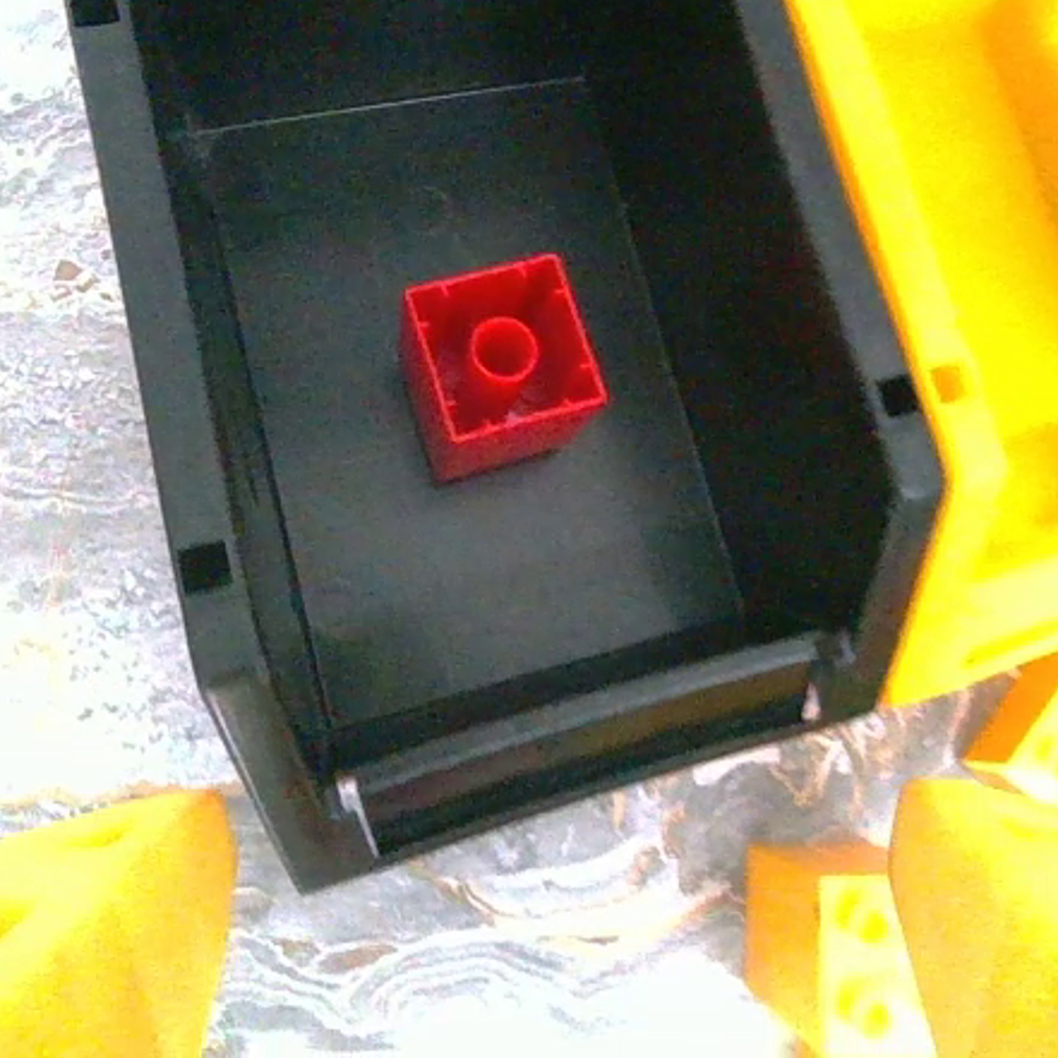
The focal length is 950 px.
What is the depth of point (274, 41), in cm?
19.8
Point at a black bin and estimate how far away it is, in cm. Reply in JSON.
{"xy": [353, 104], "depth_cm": 23.0}
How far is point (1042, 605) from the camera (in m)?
0.196
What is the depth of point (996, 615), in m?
0.192
